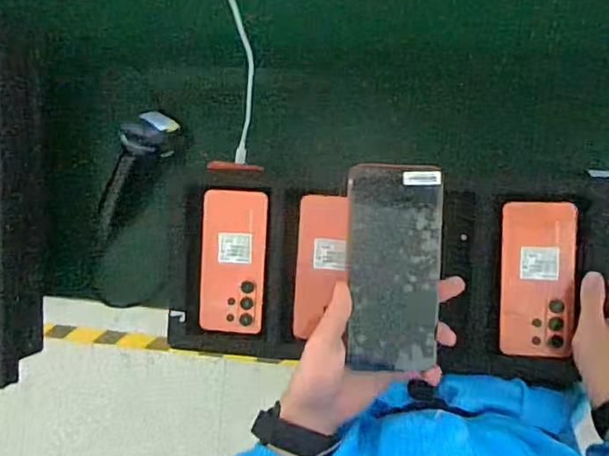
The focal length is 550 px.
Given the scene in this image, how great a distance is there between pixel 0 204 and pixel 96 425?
1059 millimetres

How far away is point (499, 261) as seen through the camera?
0.620 m

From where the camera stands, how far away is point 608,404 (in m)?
0.530

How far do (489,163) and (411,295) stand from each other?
0.776ft

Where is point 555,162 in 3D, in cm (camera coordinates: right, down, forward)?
(27.6, -7.2, 61.5)

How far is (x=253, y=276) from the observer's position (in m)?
0.660

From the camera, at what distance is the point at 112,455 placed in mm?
1555

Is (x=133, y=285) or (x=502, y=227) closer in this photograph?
(x=502, y=227)

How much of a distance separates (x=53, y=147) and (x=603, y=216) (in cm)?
67.1

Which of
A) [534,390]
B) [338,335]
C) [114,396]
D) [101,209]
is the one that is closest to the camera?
[338,335]

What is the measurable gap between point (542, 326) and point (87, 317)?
1309 mm

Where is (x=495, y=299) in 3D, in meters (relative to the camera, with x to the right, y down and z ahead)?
(0.212, 0.080, 0.619)

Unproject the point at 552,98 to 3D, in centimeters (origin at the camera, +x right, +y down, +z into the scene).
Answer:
(27.3, -14.3, 61.6)

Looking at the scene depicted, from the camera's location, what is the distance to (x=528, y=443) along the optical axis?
43.7cm

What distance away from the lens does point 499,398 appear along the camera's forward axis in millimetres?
556

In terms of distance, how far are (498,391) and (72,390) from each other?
1359 mm

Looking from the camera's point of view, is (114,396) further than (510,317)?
Yes

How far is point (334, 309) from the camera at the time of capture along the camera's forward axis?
44.9cm

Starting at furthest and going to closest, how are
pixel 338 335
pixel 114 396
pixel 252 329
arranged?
1. pixel 114 396
2. pixel 252 329
3. pixel 338 335

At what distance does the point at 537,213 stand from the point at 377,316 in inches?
10.48

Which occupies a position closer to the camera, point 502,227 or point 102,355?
point 502,227

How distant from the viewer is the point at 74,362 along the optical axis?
1571mm

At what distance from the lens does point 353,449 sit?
0.440 meters
